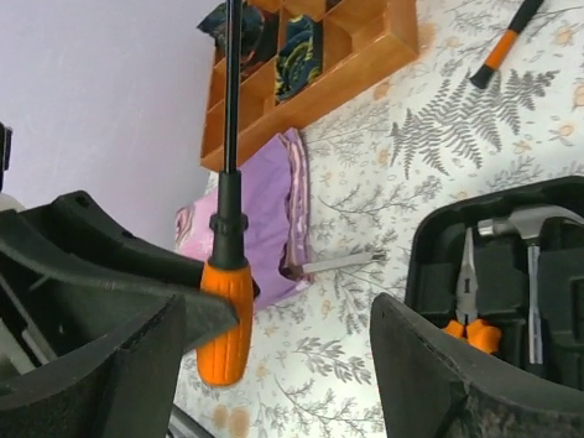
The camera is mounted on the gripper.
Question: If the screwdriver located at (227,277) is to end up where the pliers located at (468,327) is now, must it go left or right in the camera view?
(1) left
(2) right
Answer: 2

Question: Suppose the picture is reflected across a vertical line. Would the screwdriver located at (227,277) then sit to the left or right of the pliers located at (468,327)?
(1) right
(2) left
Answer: 1

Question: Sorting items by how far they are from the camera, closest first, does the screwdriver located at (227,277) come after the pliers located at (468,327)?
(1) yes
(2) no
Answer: 2

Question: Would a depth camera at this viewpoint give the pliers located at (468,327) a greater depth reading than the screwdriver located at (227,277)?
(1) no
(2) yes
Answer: 2

